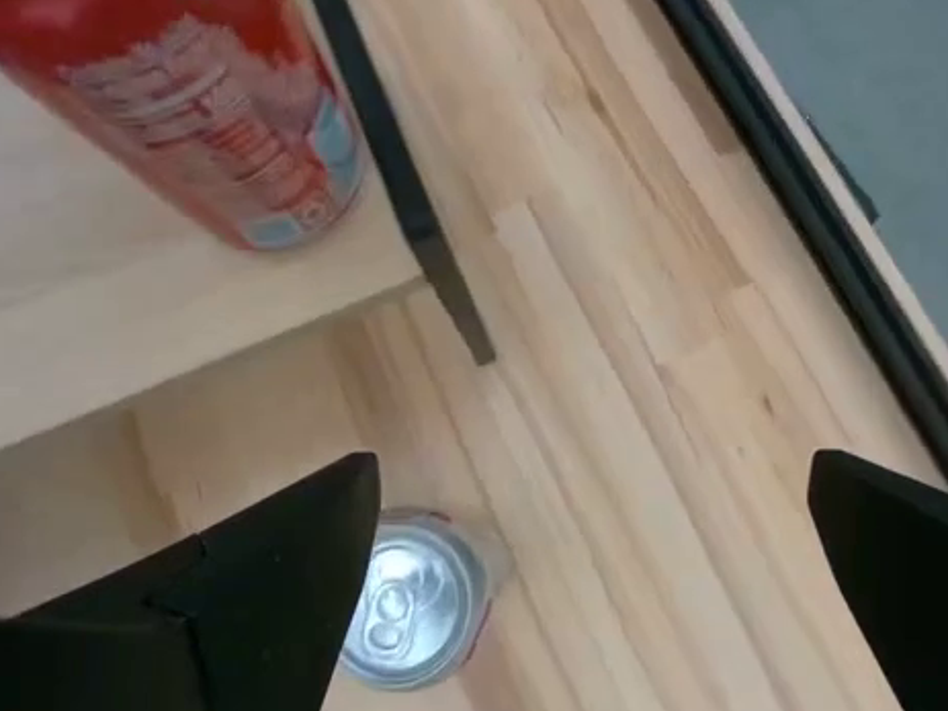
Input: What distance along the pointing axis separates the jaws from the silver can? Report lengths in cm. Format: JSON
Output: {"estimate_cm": 10.2}
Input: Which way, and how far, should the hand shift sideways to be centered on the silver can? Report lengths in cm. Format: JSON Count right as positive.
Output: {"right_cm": -4.7}
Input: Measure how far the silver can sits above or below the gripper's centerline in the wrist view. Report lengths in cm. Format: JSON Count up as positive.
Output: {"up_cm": -10.0}
